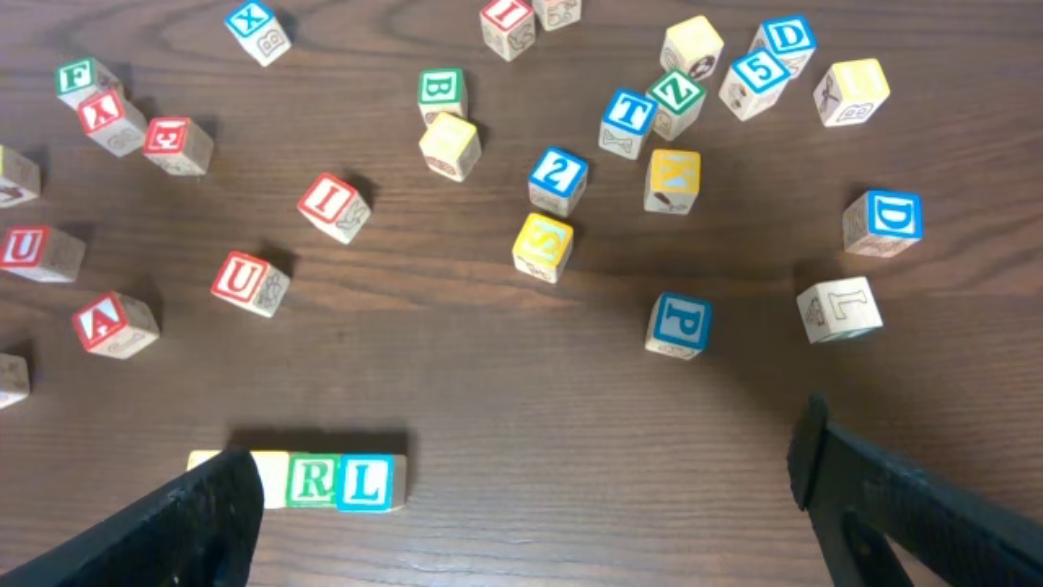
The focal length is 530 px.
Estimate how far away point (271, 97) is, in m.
0.418
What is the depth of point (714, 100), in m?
0.386
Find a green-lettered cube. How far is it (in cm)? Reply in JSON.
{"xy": [678, 92], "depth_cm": 35.5}
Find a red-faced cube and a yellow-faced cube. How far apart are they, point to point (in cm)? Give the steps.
Red-faced cube: pixel (251, 284), depth ≈ 33.4 cm
Yellow-faced cube: pixel (541, 245), depth ≈ 32.7 cm
Offset in the image plane ≈ 18.5 cm
Depth offset = 33.4 - 32.7 = 0.7 cm
Straight-line distance = sqrt(offset in the image plane^2 + depth offset^2) = sqrt(18.5^2 + 0.7^2) = 18.5 cm
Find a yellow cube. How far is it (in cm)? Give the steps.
Position in the image: (675, 165)
Edge pixels: (670, 213), (676, 150)
Size in the image = sqrt((676 - 670)^2 + (213 - 150)^2) = 63 px
Real size ≈ 4.1 cm
Distance = focal length * real size / size in the image = 530 * 4.1 / 63 = 34.5 cm
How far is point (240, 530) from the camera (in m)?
0.087
